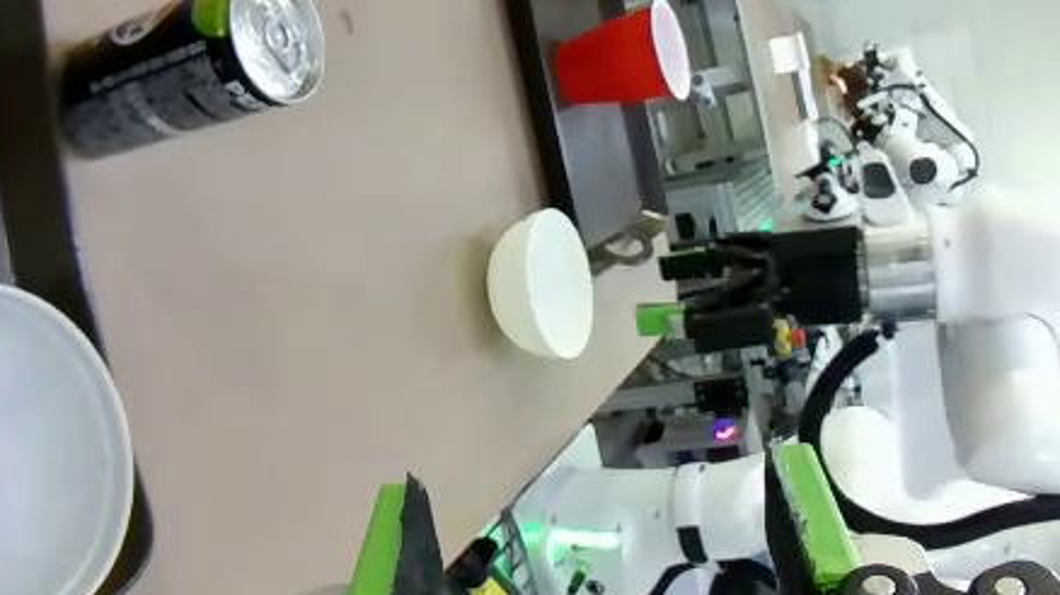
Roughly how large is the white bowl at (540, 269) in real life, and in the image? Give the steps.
True size ≈ 10.2 cm
Edge pixels: (539, 211), (539, 354)
Size in pixels = 354 − 211 = 143 px
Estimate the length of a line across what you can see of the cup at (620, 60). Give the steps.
True size ≈ 7.8 cm
Edge pixels: (607, 23), (636, 102)
Size in pixels = √((636 − 607)² + (102 − 23)²) = 84 px
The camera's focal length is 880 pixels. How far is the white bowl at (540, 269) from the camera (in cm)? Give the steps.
Depth = focal length × true size ÷ size in pixels = 880 × 10.2 ÷ 143 = 62.8 cm
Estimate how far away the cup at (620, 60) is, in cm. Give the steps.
Depth = focal length × true size ÷ size in pixels = 880 × 7.8 ÷ 84 = 81.7 cm
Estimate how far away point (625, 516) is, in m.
0.901
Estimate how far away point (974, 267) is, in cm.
56.0
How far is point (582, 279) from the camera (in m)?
0.684
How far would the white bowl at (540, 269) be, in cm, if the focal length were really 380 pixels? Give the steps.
Depth = focal length × true size ÷ size in pixels = 380 × 10.2 ÷ 143 = 27.1 cm
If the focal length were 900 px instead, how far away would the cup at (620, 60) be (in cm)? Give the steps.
Depth = focal length × true size ÷ size in pixels = 900 × 7.8 ÷ 84 = 83.6 cm
